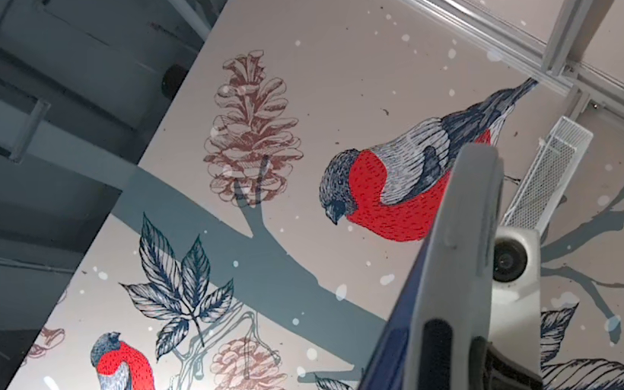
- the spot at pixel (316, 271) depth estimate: 85.1 cm
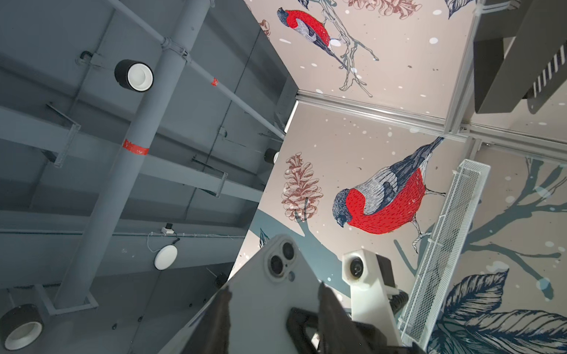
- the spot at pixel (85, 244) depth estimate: 158.4 cm
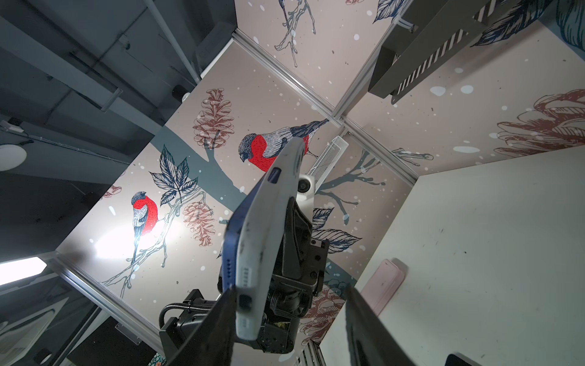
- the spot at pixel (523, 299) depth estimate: 33.3 cm
